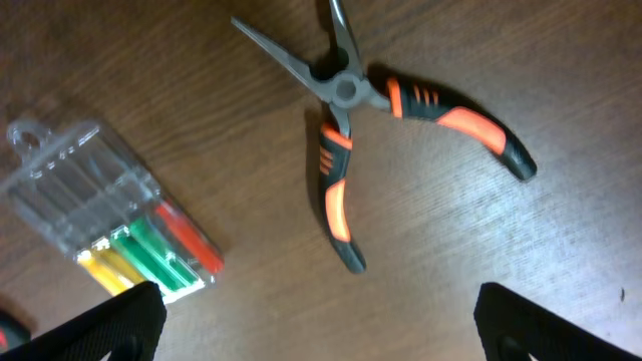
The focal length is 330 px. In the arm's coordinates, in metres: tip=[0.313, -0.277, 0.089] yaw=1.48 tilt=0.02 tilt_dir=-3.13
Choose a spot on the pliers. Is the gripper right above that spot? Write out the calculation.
Pliers: pixel (415, 101)
Spot straight below the gripper: (319, 181)
Gap right in the image ≈ 0.044 m
Gap up in the image ≈ 0.043 m
Image right, in the arm's axes = (cos(yaw), sin(yaw)) = (cos(1.48), sin(1.48)) = (0.091, 0.996)
Image up, in the arm's axes = (-sin(yaw), cos(yaw)) = (-0.996, 0.091)
Move = gap right * image right + gap up * image up = 0.044 * (0.091, 0.996) + 0.043 * (-0.996, 0.091) = (-0.039, 0.048) m
New position = tip + move = (0.313, -0.277) + (-0.039, 0.048) = (0.274, -0.229) m
Length of the move = sqrt((-0.039)^2 + 0.048^2) = 0.062 m
Lined up (within 0.02 m)? 0.062 >= 0.02, so no
